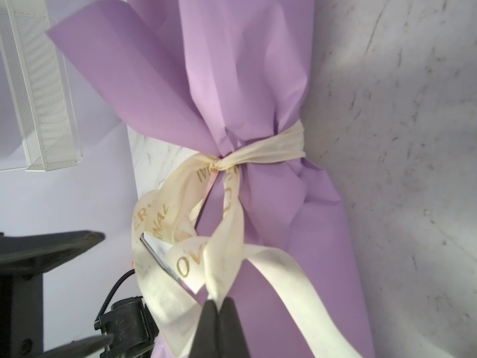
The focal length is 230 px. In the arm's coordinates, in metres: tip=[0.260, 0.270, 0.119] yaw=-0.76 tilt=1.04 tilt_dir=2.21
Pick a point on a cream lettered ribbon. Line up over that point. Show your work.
Cream lettered ribbon: pixel (268, 149)
Going straight down, the gripper lands at: (350, 238)
Offset right in the image ≈ -0.025 m
Offset up in the image ≈ 0.055 m
Image right, in the arm's axes = (cos(yaw), sin(yaw)) = (cos(-0.76), sin(-0.76)) = (0.725, -0.689)
Image up, in the arm's axes = (-sin(yaw), cos(yaw)) = (0.689, 0.725)
Move = offset right * image right + offset up * image up = -0.025 * (0.725, -0.689) + 0.055 * (0.689, 0.725) = (0.020, 0.057) m
Goal = tip + move = (0.260, 0.270) + (0.020, 0.057) = (0.280, 0.327) m
Length of the move = sqrt(0.020^2 + 0.057^2) = 0.060 m
Lined up before the move (within 0.02 m)? 0.060 >= 0.02, so no
